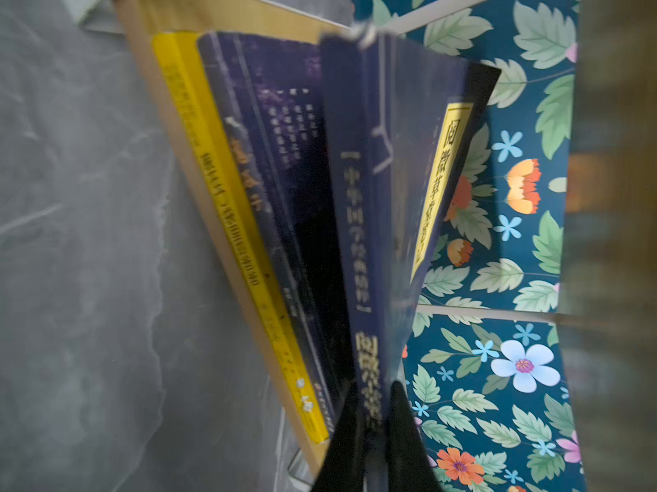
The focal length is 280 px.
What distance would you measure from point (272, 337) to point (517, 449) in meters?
0.522

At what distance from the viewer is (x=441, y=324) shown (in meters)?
0.420

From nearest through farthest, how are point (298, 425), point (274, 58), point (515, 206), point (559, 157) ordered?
1. point (274, 58)
2. point (298, 425)
3. point (559, 157)
4. point (515, 206)

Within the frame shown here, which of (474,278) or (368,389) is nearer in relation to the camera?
(368,389)

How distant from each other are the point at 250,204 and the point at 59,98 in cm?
7.7

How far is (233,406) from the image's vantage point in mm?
186

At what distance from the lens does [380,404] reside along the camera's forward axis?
72mm

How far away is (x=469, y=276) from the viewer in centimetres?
37.0

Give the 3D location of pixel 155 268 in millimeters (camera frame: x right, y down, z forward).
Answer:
(-81, 10, 149)

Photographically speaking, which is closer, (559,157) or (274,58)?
(274,58)

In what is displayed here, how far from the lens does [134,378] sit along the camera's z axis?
5.64 inches

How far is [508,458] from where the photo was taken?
44.4 centimetres

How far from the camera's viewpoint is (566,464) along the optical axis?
0.393 m

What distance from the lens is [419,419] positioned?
1.685 ft

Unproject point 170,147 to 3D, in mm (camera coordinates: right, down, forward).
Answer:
(-77, -47, 152)

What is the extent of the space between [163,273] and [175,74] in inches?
3.40

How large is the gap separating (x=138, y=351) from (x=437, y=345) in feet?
1.341
